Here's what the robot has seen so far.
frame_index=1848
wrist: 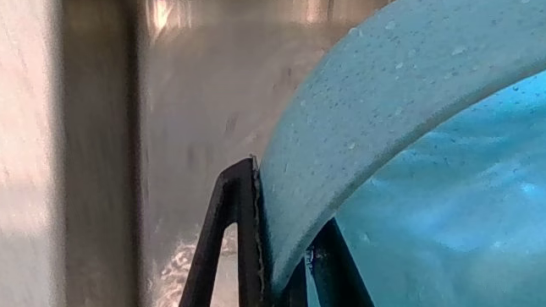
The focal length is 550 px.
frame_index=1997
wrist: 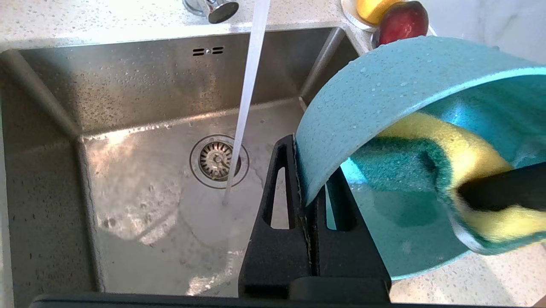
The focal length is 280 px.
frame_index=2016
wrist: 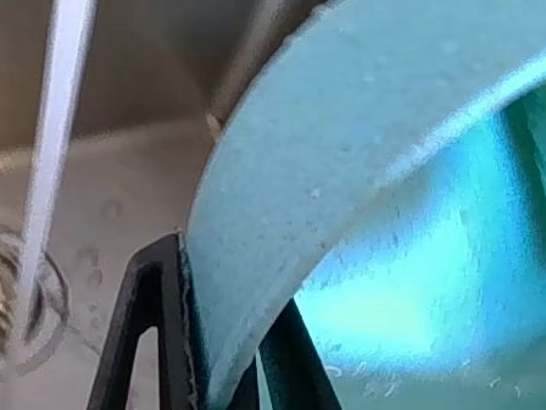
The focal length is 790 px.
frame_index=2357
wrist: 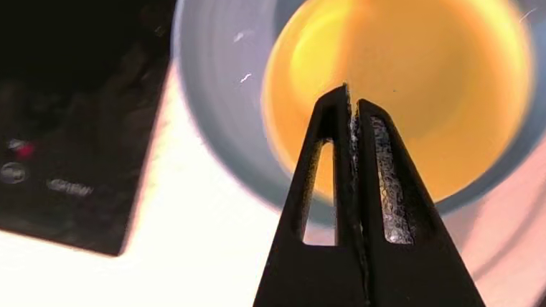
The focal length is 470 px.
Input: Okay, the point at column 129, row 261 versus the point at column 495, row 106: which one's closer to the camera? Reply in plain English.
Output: The point at column 495, row 106 is closest.
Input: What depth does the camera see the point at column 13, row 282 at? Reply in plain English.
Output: Depth: 30.1 cm.
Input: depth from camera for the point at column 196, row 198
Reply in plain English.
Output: Estimated at 27.9 cm.
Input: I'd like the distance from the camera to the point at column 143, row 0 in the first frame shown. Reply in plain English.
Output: Roughly 45.9 cm.
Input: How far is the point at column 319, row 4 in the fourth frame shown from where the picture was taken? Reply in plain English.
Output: Approximately 21.8 cm.
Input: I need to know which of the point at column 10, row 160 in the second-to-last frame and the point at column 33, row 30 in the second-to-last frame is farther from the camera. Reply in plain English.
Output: The point at column 10, row 160 in the second-to-last frame is the more distant one.
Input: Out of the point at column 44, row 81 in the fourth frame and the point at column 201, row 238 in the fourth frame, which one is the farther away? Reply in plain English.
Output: The farther one is the point at column 201, row 238 in the fourth frame.
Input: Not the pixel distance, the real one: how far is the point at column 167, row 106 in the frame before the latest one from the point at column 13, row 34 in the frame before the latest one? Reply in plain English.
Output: The distance is about 17.1 cm.
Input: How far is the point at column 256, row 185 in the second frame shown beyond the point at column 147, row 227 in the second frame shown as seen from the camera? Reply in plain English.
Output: That's about 7.8 cm.
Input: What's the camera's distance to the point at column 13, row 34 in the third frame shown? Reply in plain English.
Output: 49.4 cm from the camera.
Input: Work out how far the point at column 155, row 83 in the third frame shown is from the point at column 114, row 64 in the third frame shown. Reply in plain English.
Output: The distance is about 5.0 cm.
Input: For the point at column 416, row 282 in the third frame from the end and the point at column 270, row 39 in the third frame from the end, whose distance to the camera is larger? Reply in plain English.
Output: I'd go with the point at column 270, row 39 in the third frame from the end.
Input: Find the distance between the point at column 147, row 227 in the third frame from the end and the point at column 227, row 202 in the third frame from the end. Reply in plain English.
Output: I get 14.2 cm.
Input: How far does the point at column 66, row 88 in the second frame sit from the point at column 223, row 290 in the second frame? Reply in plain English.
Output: The distance is about 39.5 cm.
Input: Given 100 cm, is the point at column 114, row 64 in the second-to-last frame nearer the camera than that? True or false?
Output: true
